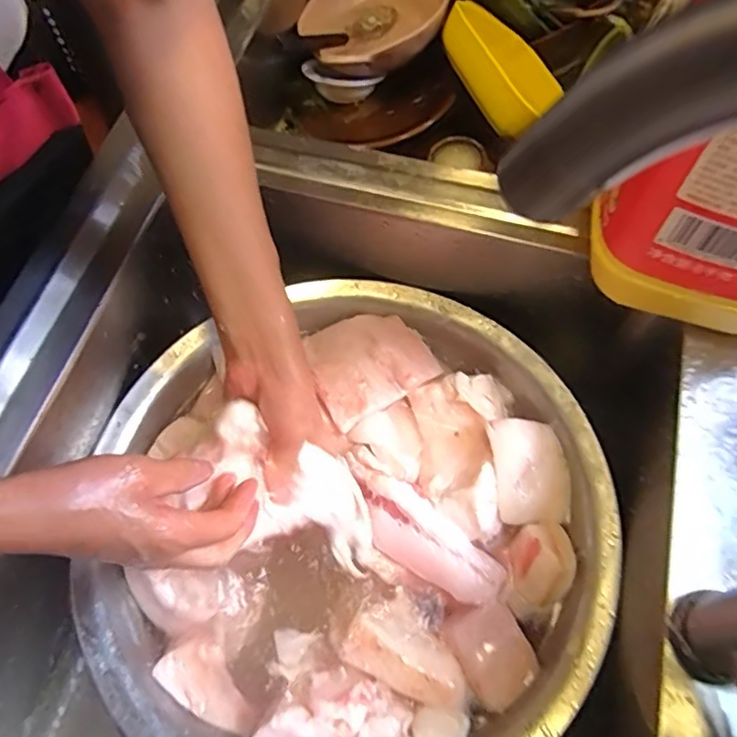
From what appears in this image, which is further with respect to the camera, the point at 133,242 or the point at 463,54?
the point at 463,54

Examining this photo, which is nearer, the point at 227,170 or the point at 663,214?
the point at 663,214

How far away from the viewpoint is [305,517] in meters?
0.465

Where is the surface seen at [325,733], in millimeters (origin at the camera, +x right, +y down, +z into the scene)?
(-31, 257, 439)

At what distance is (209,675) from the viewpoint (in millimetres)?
472

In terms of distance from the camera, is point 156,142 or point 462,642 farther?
point 462,642

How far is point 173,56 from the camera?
0.361 m

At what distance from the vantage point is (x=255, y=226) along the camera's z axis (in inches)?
16.31

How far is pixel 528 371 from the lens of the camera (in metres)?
0.548

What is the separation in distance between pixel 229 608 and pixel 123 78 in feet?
1.237

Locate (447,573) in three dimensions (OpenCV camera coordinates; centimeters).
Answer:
(6.2, 16.1, 48.9)

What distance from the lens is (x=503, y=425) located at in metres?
0.518

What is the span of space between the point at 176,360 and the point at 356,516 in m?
0.208

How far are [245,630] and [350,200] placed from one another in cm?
34.5

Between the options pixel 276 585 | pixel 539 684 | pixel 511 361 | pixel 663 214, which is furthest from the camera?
pixel 511 361

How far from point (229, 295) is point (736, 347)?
0.350m

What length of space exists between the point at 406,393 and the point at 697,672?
0.289m

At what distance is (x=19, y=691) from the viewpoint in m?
0.493

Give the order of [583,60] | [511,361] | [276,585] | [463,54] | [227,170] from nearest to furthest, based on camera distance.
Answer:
[227,170] < [276,585] < [511,361] < [463,54] < [583,60]

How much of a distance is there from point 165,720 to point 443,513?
0.248 meters

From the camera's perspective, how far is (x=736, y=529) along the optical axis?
37.8cm

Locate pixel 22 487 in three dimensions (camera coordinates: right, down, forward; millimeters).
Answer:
(-176, 61, 317)

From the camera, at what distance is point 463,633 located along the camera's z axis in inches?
18.84
